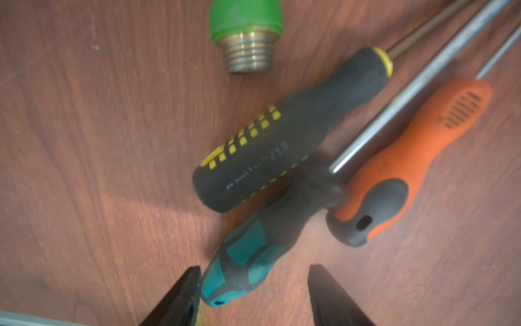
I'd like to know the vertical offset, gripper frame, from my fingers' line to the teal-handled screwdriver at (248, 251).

up by 8 millimetres

